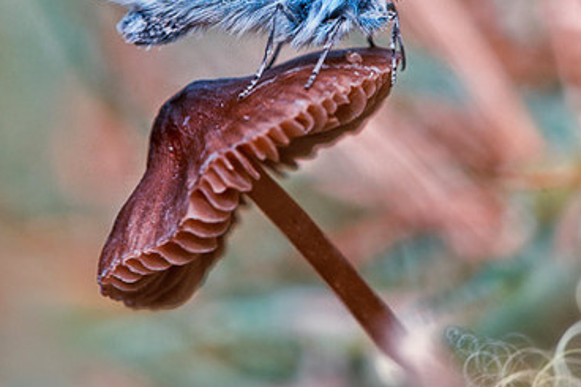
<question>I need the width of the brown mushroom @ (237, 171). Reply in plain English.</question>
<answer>Just about 1.7cm.</answer>
